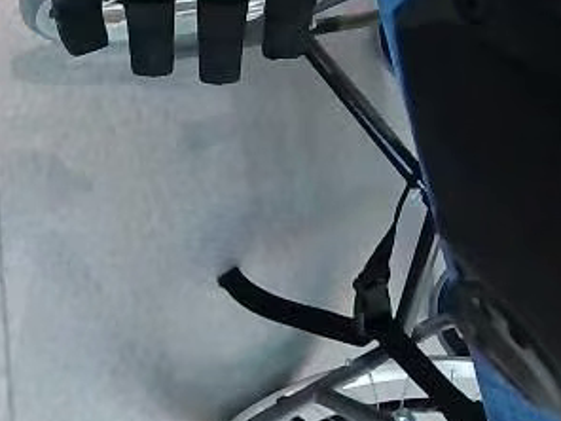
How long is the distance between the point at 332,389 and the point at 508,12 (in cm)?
58.3

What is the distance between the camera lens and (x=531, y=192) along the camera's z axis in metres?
0.067

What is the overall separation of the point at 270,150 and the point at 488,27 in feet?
2.456

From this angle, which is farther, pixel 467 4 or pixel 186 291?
pixel 186 291

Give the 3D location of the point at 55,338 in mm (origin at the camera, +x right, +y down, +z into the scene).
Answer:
(-262, 149, 666)

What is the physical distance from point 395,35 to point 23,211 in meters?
0.649

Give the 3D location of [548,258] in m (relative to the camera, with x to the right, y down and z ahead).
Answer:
(0.029, 0.005, 0.070)

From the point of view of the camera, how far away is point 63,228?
0.667 m

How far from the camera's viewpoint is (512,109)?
0.063 m

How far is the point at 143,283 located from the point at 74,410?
0.527 feet

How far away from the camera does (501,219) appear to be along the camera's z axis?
7.2 centimetres

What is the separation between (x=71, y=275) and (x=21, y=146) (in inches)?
6.52

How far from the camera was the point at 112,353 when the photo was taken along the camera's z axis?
2.332 ft

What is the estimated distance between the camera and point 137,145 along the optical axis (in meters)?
0.703

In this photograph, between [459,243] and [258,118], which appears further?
[258,118]

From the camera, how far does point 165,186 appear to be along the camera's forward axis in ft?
2.390

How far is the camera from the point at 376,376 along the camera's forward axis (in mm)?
609

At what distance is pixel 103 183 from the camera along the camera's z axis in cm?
68.6

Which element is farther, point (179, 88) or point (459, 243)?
point (179, 88)

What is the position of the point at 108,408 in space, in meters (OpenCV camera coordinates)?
(-0.205, 0.232, 0.695)

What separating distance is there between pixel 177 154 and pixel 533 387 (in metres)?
0.675
